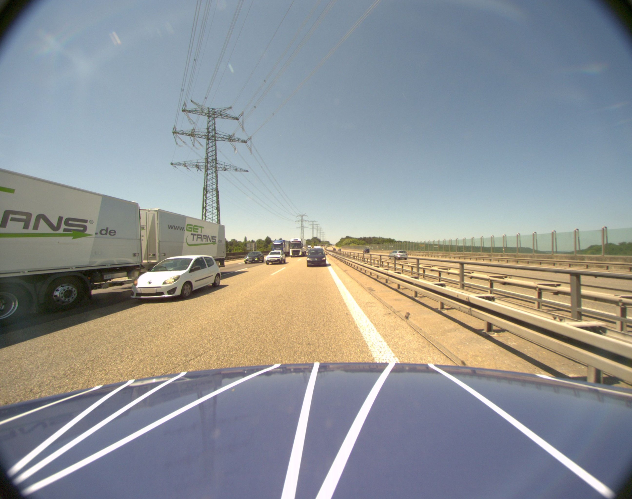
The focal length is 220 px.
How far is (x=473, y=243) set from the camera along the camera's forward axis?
3495 centimetres

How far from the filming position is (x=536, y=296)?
4.83 meters

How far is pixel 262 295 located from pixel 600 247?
1119 inches

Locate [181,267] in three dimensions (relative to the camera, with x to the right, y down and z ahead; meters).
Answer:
(-5.65, 0.66, 9.21)

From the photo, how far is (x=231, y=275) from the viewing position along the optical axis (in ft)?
50.9

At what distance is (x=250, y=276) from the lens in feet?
49.2

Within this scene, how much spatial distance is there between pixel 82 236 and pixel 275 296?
20.4 ft

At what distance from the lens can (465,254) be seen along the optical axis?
36731 mm

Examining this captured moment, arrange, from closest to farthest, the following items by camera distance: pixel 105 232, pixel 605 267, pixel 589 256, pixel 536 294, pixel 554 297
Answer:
pixel 554 297, pixel 536 294, pixel 105 232, pixel 605 267, pixel 589 256

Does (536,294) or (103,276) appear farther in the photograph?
(103,276)

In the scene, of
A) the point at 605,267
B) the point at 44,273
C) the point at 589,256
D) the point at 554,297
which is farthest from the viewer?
the point at 589,256

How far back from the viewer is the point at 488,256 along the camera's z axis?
31.6m

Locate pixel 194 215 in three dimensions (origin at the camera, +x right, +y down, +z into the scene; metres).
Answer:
(-6.73, -2.03, 12.20)

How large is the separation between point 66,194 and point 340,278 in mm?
11114

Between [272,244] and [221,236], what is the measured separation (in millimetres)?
33794

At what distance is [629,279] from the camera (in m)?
13.8

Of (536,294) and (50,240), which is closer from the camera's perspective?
(536,294)

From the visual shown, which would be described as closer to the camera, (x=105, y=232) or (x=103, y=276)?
(x=105, y=232)

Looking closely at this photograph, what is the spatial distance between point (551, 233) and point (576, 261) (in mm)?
3573

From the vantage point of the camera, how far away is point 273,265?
23978 mm

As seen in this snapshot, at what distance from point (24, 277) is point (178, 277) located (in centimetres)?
321

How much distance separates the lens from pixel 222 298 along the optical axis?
8001 mm

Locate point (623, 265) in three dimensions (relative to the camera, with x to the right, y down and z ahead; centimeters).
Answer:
(2302, 101, 1667)
